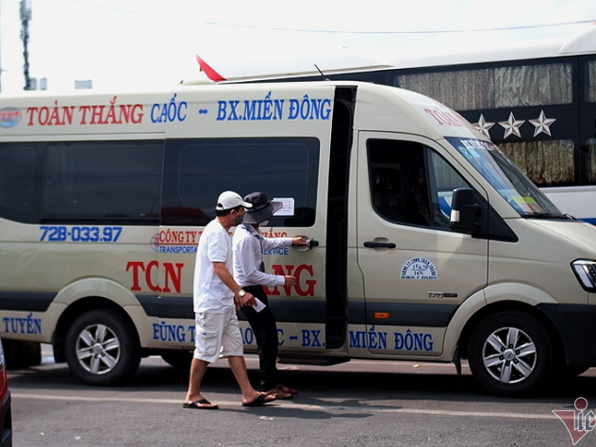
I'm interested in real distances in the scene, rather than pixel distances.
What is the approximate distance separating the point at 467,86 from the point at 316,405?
4679 millimetres

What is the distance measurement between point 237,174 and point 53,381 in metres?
3.06

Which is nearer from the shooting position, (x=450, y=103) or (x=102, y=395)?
(x=102, y=395)

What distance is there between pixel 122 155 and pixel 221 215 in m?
1.70

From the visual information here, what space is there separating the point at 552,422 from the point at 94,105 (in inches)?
204

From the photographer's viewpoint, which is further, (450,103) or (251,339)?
(450,103)

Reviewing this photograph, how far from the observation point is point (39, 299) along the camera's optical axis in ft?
31.3

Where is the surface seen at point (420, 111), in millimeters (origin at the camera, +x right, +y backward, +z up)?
(1060, -8603, 972)

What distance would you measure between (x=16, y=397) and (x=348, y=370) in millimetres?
3522

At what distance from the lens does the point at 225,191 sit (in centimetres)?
872

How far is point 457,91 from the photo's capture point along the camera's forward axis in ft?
37.1

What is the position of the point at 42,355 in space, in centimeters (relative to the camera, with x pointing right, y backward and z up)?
(-342, -1307, -177)

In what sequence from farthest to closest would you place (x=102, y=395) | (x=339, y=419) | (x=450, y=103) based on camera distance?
(x=450, y=103) > (x=102, y=395) > (x=339, y=419)

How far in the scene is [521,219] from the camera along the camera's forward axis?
821 centimetres

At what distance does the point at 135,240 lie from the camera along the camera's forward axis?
9.24 m

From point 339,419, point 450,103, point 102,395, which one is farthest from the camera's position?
point 450,103

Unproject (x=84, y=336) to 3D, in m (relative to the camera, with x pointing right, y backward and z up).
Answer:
(-2.07, -9.44, -1.09)

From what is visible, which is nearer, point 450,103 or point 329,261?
point 329,261

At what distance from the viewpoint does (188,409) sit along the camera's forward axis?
26.9ft

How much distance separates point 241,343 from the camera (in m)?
8.31

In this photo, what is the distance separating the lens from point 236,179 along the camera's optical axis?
356 inches

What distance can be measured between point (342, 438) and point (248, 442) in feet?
2.18

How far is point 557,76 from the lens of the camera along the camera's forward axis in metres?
11.0
